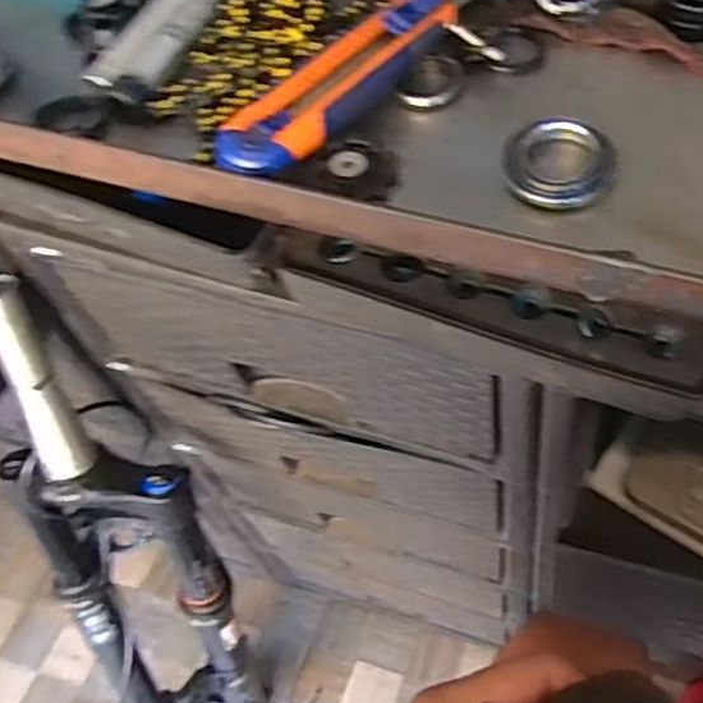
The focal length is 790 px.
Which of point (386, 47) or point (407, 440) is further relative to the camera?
point (407, 440)

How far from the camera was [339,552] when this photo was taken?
99.0cm

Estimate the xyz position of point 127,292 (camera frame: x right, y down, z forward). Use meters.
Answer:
(-0.147, -0.042, 0.579)

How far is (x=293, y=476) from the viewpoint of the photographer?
75.7 cm

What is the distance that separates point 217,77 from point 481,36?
13.2 centimetres

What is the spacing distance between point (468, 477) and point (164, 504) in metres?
0.266

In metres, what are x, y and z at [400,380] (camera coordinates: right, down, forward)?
(0.035, 0.018, 0.515)

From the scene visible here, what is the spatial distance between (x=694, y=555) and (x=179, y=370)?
1.323 feet

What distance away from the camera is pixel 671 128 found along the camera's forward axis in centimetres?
34.8

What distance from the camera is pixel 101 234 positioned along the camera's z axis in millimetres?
517

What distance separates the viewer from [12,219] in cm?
56.0

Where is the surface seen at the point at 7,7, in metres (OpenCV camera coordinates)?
(-0.216, -0.225, 0.552)

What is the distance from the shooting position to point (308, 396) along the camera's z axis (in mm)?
619

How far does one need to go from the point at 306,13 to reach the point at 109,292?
0.259 m

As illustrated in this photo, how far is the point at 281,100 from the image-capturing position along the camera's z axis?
0.359 metres

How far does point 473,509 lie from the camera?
0.656 meters

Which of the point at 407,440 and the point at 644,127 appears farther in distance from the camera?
the point at 407,440

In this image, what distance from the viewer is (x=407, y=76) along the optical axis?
0.383 meters

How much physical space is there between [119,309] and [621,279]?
40.9 centimetres

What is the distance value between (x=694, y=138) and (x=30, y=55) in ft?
1.442
